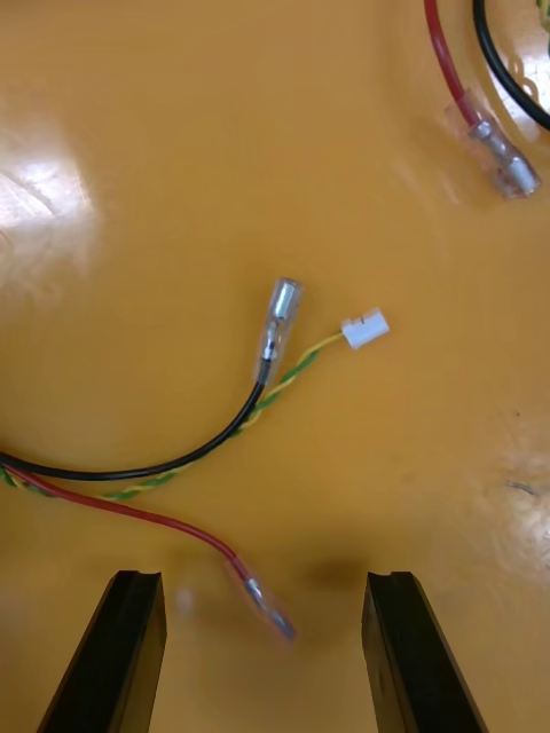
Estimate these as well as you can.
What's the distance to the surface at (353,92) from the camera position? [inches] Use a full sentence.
The depth of the surface at (353,92) is 3.3 in.
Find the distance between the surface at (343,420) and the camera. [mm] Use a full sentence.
The surface at (343,420) appears at a camera distance of 100 mm.
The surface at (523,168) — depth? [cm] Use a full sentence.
The distance from the camera to the surface at (523,168) is 8.1 cm.
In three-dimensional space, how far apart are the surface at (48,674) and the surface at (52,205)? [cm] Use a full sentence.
A straight line from the surface at (48,674) to the surface at (52,205) would be 12.0 cm long.
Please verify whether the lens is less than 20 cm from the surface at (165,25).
yes
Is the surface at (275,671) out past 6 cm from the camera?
yes
